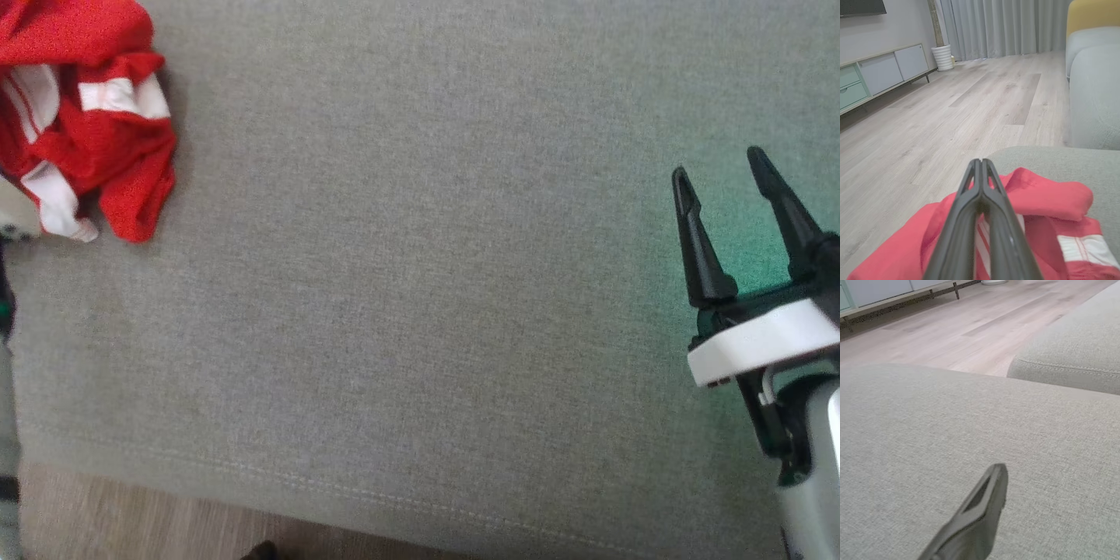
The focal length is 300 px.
Between the spot at pixel (x=876, y=309) and the spot at pixel (x=1012, y=308), the one closer to the camera is the spot at pixel (x=1012, y=308).
Out of the spot at pixel (x=993, y=489) and the spot at pixel (x=1117, y=363), the one further from the camera is the spot at pixel (x=1117, y=363).
From the viewpoint of this photo, the spot at pixel (x=856, y=413) is 15.4 inches away.
Straight-line distance, the spot at pixel (x=843, y=531) to the spot at pixel (x=1018, y=371): 16.4 inches.
Of the spot at pixel (x=1018, y=371) and the spot at pixel (x=843, y=531), the one nearer the lens is the spot at pixel (x=843, y=531).
The segment joining the spot at pixel (x=876, y=309) and the spot at pixel (x=993, y=489) has a length of 116.0 inches.
In the real scene, the spot at pixel (x=856, y=413) and the spot at pixel (x=1012, y=308) are separated by 85.9 inches, point to point.
